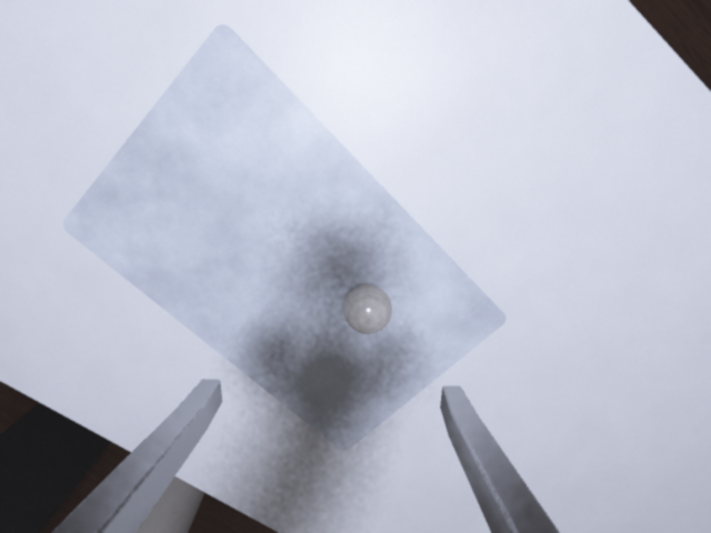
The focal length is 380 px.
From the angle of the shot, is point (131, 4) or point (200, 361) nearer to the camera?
point (131, 4)

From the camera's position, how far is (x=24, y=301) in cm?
38.2

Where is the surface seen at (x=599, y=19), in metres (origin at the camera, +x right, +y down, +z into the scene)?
(0.197, -0.200, 0.310)

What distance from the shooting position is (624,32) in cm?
31.3

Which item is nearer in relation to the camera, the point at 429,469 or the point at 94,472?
the point at 429,469

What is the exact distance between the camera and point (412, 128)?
13.17 inches

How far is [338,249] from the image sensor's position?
1.203 ft

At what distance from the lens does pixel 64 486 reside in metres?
1.306

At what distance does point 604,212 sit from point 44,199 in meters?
0.518

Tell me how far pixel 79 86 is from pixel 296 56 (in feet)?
0.606

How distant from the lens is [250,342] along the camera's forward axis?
39.7 centimetres

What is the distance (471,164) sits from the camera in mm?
344

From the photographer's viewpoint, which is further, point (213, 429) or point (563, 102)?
point (213, 429)

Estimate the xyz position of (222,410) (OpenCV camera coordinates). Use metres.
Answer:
(-0.146, 0.159, 0.423)

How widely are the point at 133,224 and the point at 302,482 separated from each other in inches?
13.49

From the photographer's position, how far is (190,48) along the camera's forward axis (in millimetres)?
314

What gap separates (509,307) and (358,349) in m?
0.160
